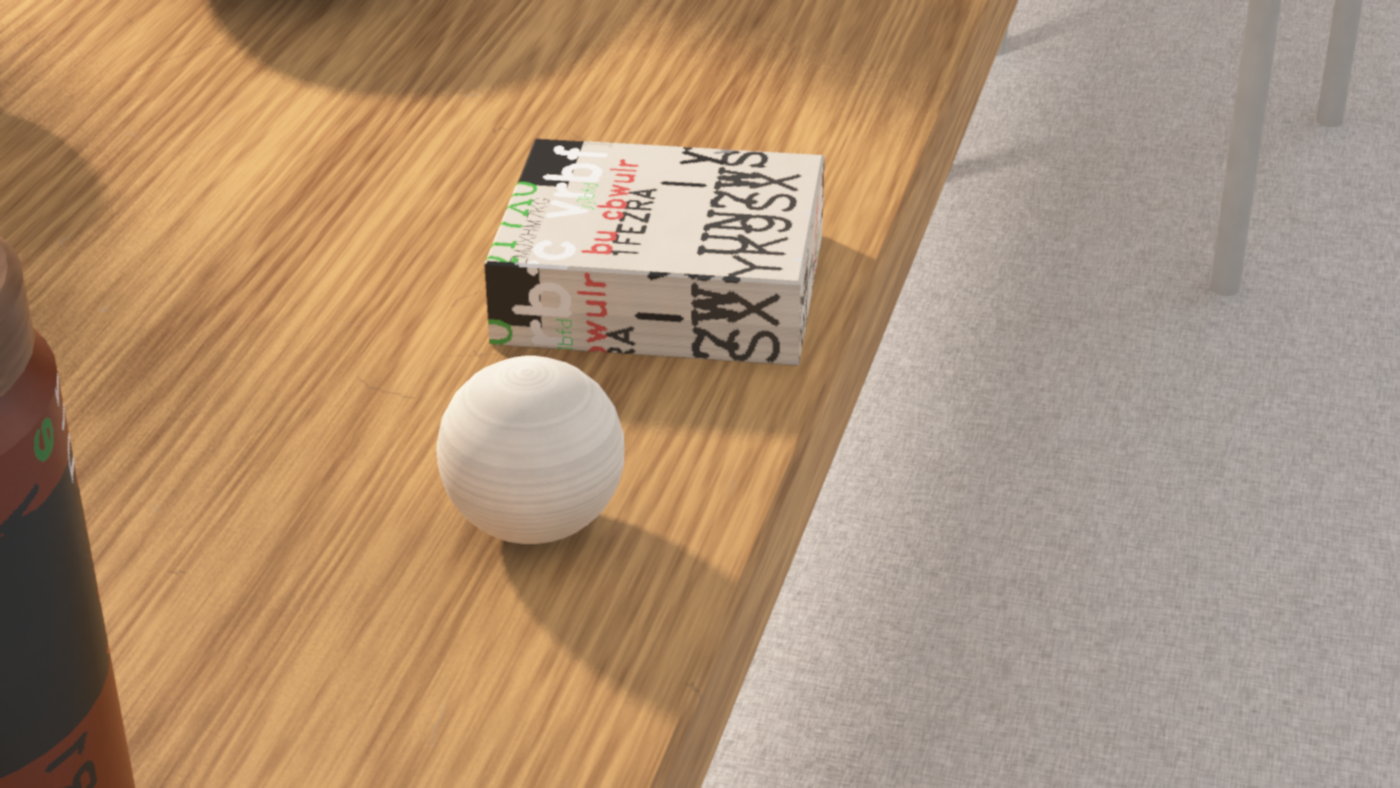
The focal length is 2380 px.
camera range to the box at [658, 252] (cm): 60.7
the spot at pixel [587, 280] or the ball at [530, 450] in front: ball at [530, 450]
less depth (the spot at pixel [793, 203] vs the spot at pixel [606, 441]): spot at pixel [606, 441]
